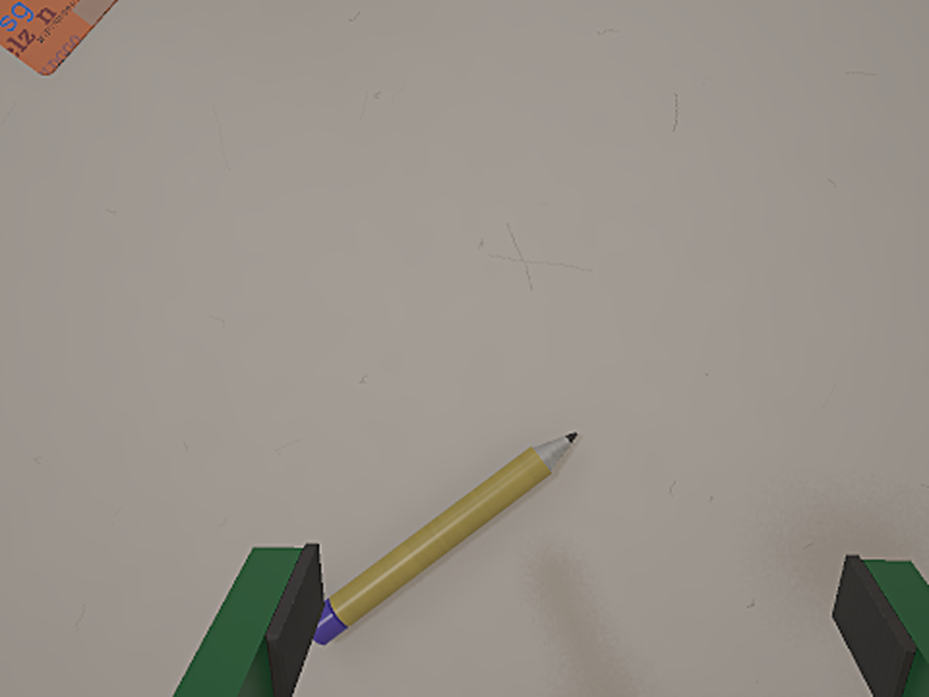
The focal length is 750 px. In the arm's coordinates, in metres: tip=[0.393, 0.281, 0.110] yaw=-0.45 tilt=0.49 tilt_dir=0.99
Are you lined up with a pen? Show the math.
Pen: pixel (438, 537)
Where the gripper would land: (524, 495)
Gap right in the picture ≈ -0.026 m
Gap up in the picture ≈ -0.011 m
Picture right, in the arm's axes = (cos(yaw), sin(yaw)) = (cos(-0.45), sin(-0.45)) = (0.900, -0.435)
Picture up, in the arm's axes = (-sin(yaw), cos(yaw)) = (0.435, 0.900)
Move = gap right × picture right + gap up × picture up = -0.026 × (0.900, -0.435) + (-0.011) × (0.435, 0.900) = (-0.028, 0.001) m
New position = tip + move = (0.393, 0.281) + (-0.028, 0.001) = (0.365, 0.282) m
Distance to move = √((-0.028)² + 0.001²) = 0.028 m
Lined up (within 0.02 m)? 0.028 ≥ 0.02, so no
